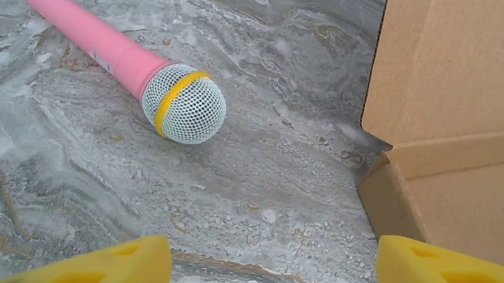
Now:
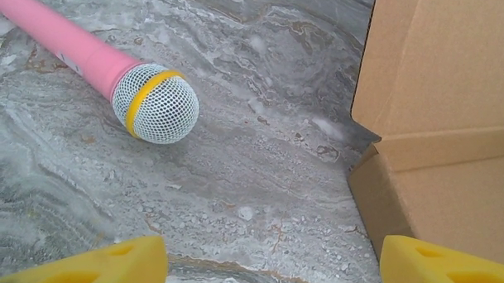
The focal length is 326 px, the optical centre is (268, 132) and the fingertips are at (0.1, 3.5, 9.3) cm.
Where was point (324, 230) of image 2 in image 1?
[347, 236]
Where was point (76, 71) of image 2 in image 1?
[107, 70]
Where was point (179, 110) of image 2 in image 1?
[207, 111]
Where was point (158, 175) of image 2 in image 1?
[183, 175]
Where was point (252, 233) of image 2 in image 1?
[275, 237]
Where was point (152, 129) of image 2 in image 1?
[181, 129]
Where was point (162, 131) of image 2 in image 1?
[190, 132]
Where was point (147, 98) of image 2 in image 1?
[177, 98]
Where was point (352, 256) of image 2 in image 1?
[374, 264]
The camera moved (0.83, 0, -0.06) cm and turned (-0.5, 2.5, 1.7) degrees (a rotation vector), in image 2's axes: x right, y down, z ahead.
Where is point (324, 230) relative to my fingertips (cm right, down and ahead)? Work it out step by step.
Same point in image 1: (347, 236)
Lens distortion: small
Without the rotation = (347, 236) rotated by (0.5, -2.5, -1.7) degrees = (335, 230)
Shift in x = 335 − 324 = 11 px
Pixels from centre = 335 − 268 = 67 px
Depth = (focal length × move right − pixels from centre × move ahead) / shift = (326 × 0.83 − 67 × (-0.06)) / 11 = (270.58 − (-4.02)) / 11 = 274.6 / 11 = 25.0 cm
Right of the camera = (x − centre x) × depth / focal length = (324 − 268) × 25.0 / 326 = 4.3 cm
Down from the camera = (y − centre y) × depth / focal length = (230 − 132) × 25.0 / 326 = 7.5 cm
Offset = (right, down, depth) − fingertips = (4.3, 7.5, 25.0) − (0.1, 3.5, 9.3) = (4.2, 4.0, 15.7) cm
Between the fingers? no
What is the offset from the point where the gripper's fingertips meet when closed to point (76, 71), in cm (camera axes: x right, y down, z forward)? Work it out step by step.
Same point in image 1: (107, 70)
Lens distortion: small
Without the rotation = (107, 70) rotated by (0.5, -2.5, -1.7) degrees = (87, 71)
Shift in x = 87 − 76 = 11 px
Pixels from centre = 87 − 268 = -181 px
Depth = (focal length × move right − pixels from centre × move ahead) / shift = (326 × 0.83 − (-181) × (-0.06)) / 11 = (270.58 − 10.86) / 11 = 259.72 / 11 = 23.6 cm
Right of the camera ≈ -14.1 cm
Down from the camera ≈ -4.4 cm
Offset = (right, down, depth) − fingertips = (-14.1, -4.4, 23.6) − (0.1, 3.5, 9.3) = (-14.2, -7.9, 14.3) cm
Between the fingers? no
